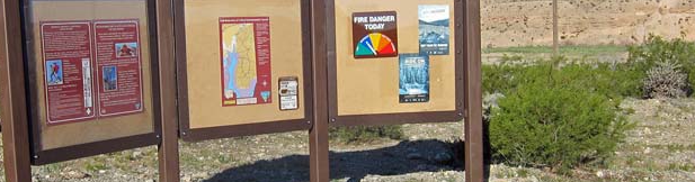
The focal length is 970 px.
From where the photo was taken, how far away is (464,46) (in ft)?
26.9

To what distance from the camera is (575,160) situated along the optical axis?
10.5 m

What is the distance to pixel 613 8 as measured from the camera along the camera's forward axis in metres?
67.0

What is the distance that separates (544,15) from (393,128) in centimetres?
5346

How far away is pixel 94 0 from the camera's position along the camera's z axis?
21.0 ft

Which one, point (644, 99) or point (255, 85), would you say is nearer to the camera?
point (255, 85)

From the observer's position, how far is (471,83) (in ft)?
26.9

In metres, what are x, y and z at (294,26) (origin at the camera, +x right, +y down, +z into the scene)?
(-0.42, -0.51, 7.61)

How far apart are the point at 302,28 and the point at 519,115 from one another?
3907 millimetres

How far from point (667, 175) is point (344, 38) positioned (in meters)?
4.52

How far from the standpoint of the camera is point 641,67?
2203 cm

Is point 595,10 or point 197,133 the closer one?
point 197,133

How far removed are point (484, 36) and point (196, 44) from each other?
5383 centimetres

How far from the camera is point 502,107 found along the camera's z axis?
1090cm

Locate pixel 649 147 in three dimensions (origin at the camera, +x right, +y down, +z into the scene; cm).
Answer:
(393, 74, 1292)

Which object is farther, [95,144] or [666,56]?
[666,56]

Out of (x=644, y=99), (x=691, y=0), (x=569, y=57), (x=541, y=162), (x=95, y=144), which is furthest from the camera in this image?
(x=691, y=0)

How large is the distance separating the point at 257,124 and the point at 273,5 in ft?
3.07

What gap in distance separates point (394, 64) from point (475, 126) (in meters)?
0.92

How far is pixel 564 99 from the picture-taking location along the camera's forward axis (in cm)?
1068

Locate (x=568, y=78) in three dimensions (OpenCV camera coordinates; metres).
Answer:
(4.41, -0.26, 19.75)

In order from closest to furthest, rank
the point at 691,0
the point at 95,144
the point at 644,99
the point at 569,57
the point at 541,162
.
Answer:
1. the point at 95,144
2. the point at 541,162
3. the point at 644,99
4. the point at 569,57
5. the point at 691,0

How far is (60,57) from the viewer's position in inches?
246
